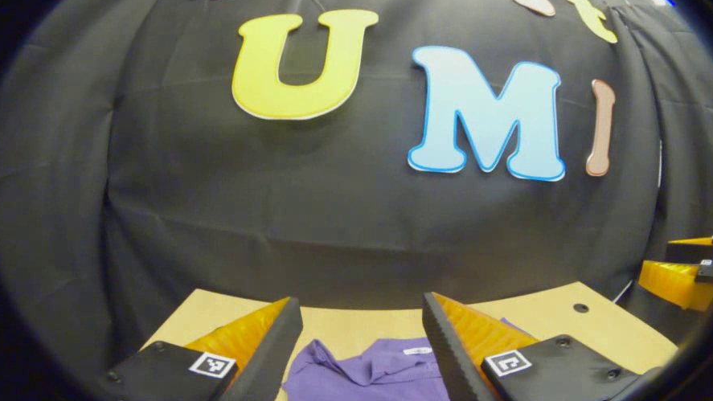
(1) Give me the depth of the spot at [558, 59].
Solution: About 42 cm.
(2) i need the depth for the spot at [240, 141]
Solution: About 53 cm.
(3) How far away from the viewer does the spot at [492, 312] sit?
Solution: About 51 cm.
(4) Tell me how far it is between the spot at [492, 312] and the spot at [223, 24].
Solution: About 114 cm.
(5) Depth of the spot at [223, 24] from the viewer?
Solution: About 50 cm.
